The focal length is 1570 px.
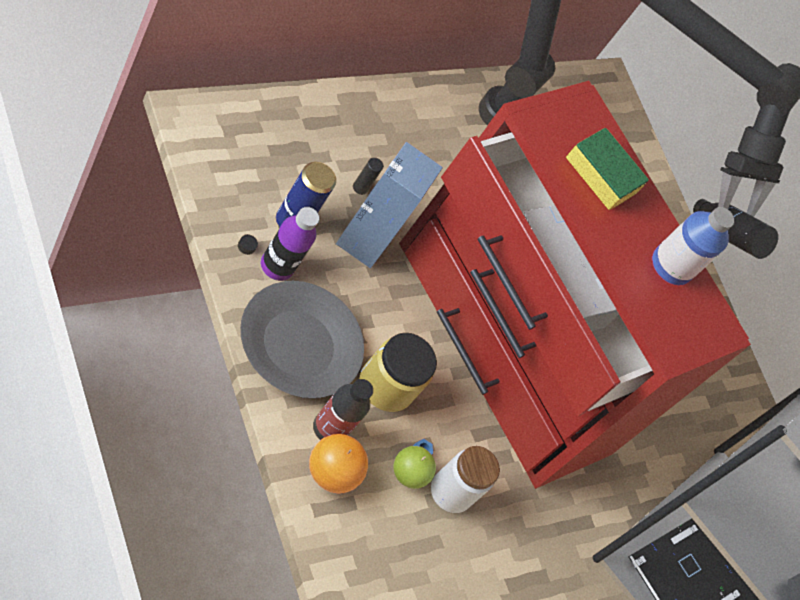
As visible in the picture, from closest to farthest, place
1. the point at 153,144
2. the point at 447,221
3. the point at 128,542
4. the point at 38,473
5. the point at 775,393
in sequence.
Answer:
the point at 38,473 < the point at 447,221 < the point at 153,144 < the point at 128,542 < the point at 775,393

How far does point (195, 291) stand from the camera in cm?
324.7

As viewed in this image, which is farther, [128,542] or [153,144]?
[128,542]

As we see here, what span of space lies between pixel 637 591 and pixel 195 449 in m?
1.093

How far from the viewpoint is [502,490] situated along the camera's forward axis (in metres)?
2.302

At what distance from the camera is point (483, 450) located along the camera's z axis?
2196 millimetres

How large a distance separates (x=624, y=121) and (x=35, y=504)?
1.216m

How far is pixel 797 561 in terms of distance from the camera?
213.1 centimetres

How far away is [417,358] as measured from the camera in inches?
87.92

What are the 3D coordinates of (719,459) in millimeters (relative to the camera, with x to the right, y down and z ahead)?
(501, 250, 2464)

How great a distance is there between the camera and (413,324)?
238.0 cm

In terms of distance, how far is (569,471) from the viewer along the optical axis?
2337mm

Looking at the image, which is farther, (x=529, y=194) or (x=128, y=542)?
(x=128, y=542)

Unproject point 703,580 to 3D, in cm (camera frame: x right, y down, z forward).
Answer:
(45.1, 41.7, 233.5)

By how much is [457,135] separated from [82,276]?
857 millimetres

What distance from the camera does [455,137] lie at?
2584mm

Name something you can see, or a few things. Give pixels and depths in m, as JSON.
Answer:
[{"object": "bottle", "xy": [290, 245], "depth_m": 2.244}]

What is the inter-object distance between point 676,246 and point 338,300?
53.4 centimetres
